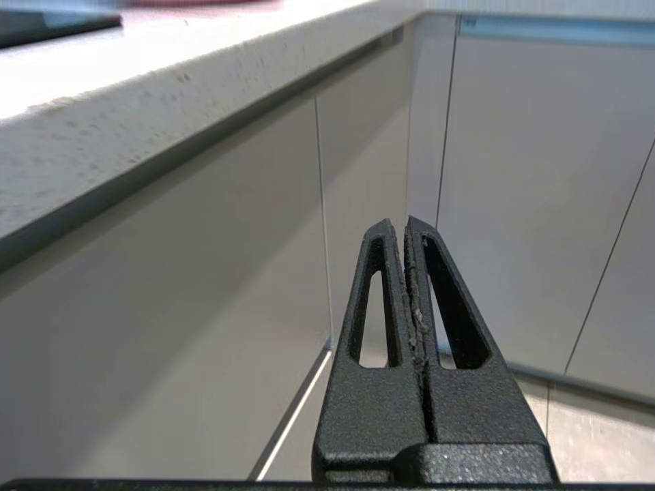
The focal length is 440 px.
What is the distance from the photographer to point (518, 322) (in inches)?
36.60

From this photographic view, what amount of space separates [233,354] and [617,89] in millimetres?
642

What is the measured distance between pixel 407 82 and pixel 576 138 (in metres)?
0.284

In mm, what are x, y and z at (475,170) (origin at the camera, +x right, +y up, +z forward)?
(266, 135, 784)

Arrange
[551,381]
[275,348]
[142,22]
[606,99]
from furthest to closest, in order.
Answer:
[551,381]
[606,99]
[275,348]
[142,22]

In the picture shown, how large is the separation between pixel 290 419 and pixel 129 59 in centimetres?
42.5

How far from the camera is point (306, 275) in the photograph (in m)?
0.487

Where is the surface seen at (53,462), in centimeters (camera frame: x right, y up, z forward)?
(-14.4, -11.5, 24.2)

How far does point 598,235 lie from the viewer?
75.2cm

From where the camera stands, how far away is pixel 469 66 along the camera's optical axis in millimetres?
695

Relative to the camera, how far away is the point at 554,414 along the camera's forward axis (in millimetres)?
992

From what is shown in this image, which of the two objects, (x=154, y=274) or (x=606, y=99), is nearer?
(x=154, y=274)

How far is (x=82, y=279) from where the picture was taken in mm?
238

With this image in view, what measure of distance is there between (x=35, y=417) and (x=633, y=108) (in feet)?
2.528

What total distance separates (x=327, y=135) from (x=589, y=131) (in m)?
0.461

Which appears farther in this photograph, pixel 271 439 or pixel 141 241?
pixel 271 439

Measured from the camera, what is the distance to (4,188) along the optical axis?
16.9cm

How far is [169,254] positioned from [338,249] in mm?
290

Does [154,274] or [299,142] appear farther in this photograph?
[299,142]

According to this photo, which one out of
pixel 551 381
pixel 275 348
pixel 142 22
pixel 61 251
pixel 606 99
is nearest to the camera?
pixel 61 251

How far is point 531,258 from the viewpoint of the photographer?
83.2cm

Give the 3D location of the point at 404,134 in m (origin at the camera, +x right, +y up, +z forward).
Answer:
(0.126, 0.183, 0.725)

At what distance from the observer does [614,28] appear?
58.5cm
